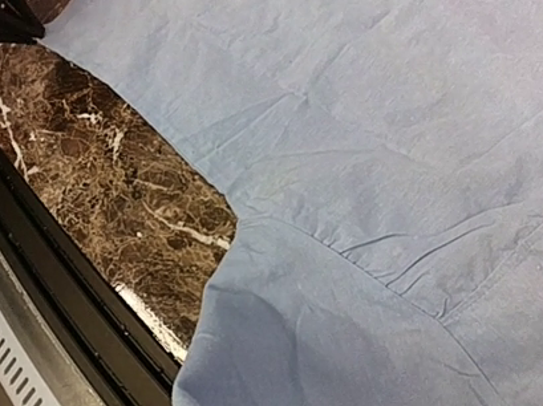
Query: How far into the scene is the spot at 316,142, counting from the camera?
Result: About 30.5 centimetres
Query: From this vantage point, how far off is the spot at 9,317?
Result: About 31.6 centimetres
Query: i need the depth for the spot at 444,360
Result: About 23.5 centimetres
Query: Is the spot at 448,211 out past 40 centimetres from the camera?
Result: Nope
